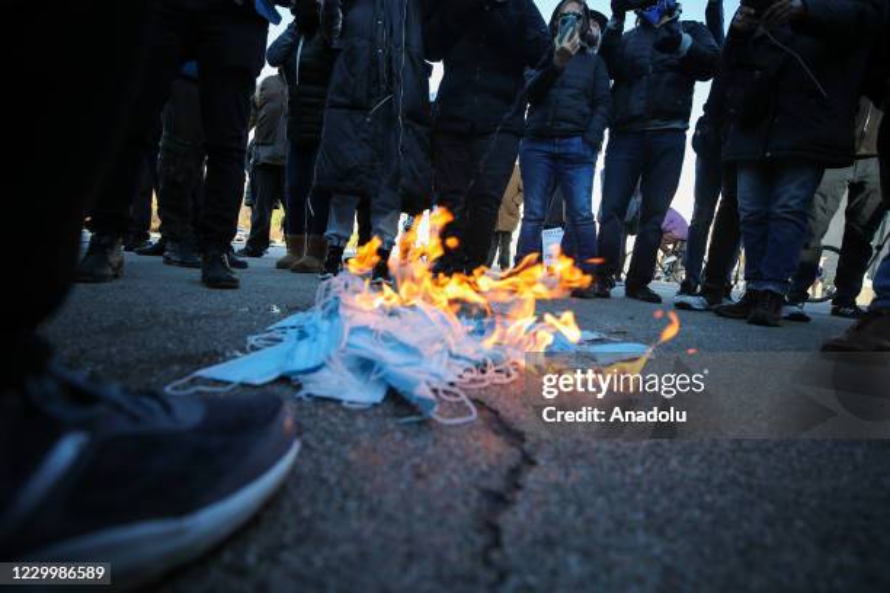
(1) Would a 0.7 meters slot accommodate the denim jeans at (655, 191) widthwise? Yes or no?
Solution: yes
